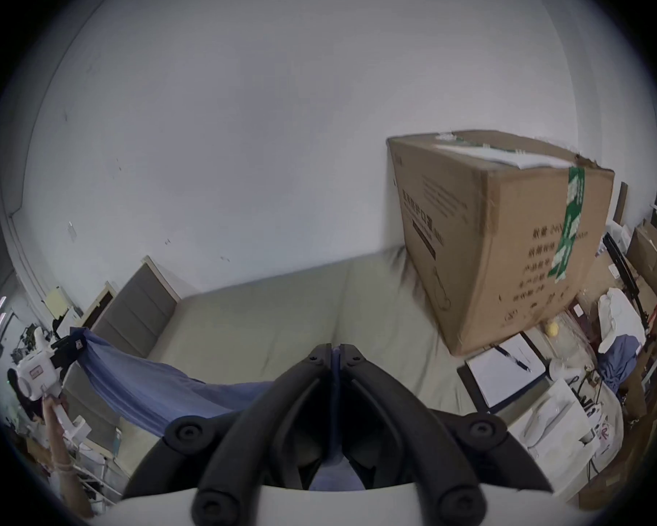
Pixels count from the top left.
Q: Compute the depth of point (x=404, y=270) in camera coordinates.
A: 32.4 in
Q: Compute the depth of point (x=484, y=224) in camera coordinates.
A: 10.0 in
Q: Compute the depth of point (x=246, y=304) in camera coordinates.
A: 37.0 in
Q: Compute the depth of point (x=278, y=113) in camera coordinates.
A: 25.2 in
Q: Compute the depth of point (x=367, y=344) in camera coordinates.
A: 23.7 in
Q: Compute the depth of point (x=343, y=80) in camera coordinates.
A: 22.3 in
